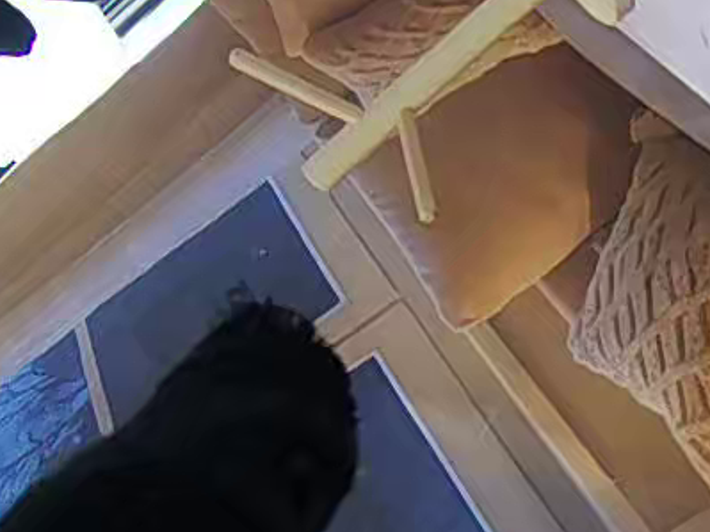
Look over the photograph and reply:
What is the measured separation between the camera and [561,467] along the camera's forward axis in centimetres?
55.9

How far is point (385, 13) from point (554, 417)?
0.539m

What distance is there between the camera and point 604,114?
28.68 inches

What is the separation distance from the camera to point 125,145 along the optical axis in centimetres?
111.6

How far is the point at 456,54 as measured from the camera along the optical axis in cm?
54.4

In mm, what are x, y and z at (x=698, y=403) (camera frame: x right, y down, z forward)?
(198, 77, 534)

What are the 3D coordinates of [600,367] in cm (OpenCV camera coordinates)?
(15.2, 6.2, 58.5)

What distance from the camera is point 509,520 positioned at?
55.6 centimetres

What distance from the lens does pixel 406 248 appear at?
0.758m

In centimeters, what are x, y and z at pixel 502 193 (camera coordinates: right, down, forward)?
(11.2, -5.4, 73.5)

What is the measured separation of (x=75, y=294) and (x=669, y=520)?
67.9cm

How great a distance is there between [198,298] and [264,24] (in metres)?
0.317

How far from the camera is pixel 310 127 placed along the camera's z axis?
0.963 meters

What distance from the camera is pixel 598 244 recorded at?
0.651 metres

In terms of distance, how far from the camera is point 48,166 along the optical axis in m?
1.113
